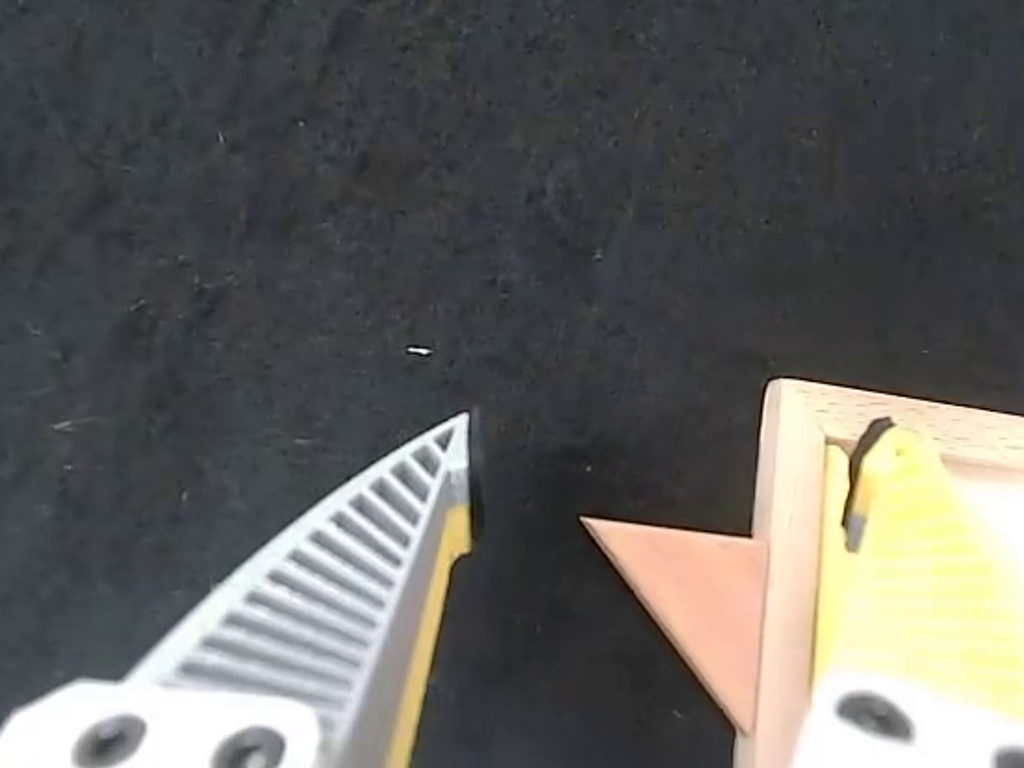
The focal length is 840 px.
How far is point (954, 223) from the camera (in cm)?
18.4
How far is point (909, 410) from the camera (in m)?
0.16
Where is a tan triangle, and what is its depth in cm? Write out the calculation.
Pixel: (700, 581)
Endpoints: (662, 628), (765, 551)
Apparent size = √((765 − 662)² + (628 − 551)²) = 129 px
Real size ≈ 2.3 cm
Depth = focal length × real size ÷ apparent size = 840 × 2.3 ÷ 129 = 15.0 cm
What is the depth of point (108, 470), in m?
0.15
